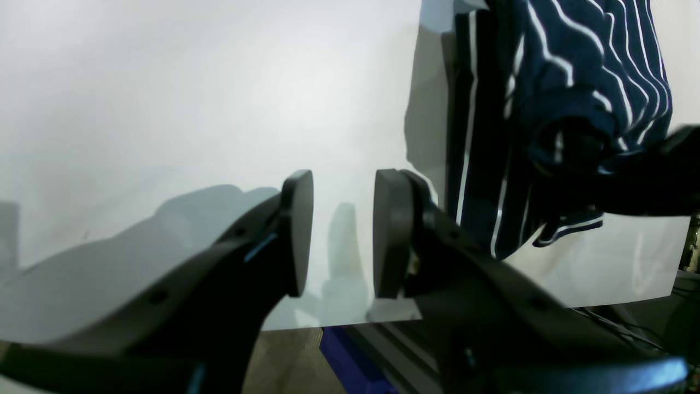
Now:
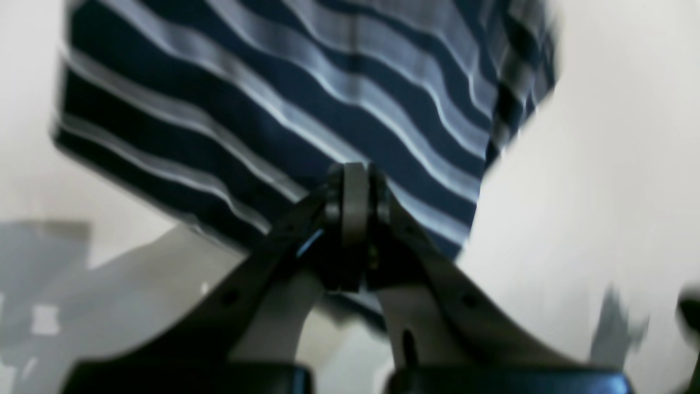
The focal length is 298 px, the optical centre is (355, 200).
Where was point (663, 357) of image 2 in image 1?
[660, 236]
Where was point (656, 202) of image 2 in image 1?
[690, 78]
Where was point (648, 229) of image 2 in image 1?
[679, 106]
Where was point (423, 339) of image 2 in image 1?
on the gripper
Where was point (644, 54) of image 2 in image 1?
out of view
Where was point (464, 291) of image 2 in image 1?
on the gripper
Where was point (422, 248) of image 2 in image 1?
on the gripper
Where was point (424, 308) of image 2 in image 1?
on the gripper
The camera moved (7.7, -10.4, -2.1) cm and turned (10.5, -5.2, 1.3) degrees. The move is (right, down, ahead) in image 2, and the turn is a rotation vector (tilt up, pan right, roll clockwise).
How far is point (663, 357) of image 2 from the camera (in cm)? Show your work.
Match in image 1: (660, 236)
Lens distortion: too large to triangulate
Depth ≈ 42.7 cm
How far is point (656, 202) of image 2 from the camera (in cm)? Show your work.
Match in image 1: (690, 78)
Lens distortion: too large to triangulate
Depth ≈ 38.3 cm
